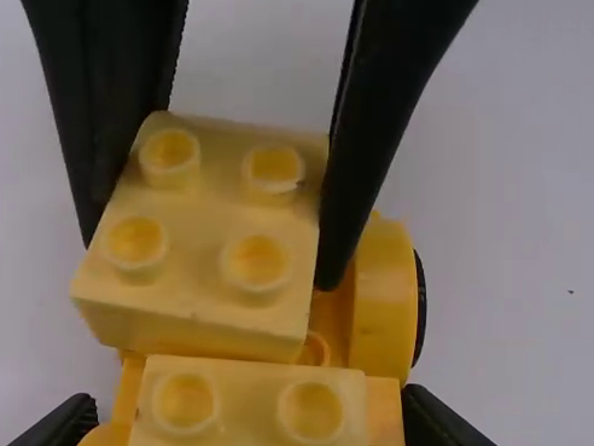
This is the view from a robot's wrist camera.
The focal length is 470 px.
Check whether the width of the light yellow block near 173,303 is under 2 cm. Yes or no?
No
